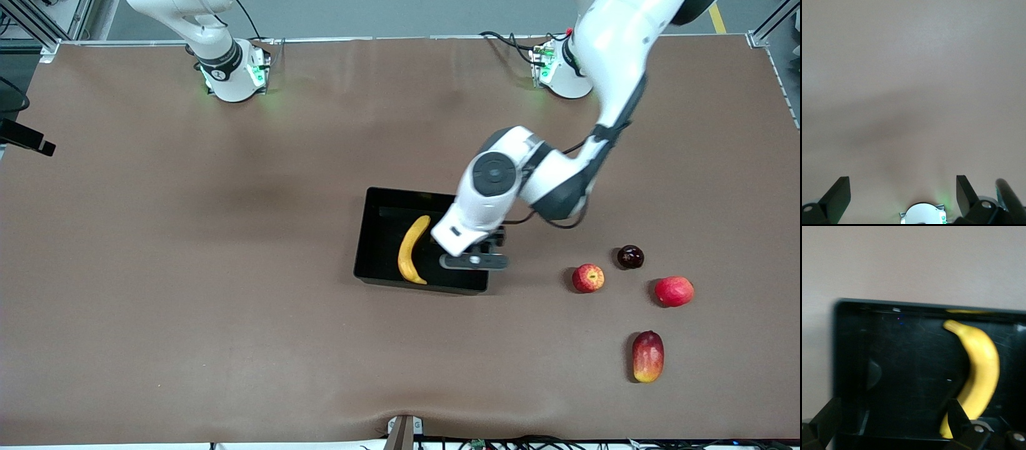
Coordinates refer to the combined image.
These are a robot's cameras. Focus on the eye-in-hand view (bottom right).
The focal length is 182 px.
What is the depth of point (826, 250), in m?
0.276
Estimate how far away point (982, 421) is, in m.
0.312
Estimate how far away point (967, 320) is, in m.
0.288
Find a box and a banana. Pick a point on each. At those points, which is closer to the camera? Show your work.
Box: at (895, 365), depth ≈ 30.0 cm
Banana: at (979, 365), depth ≈ 26.2 cm
Depths: 26.2 < 30.0
Closer to the camera: banana
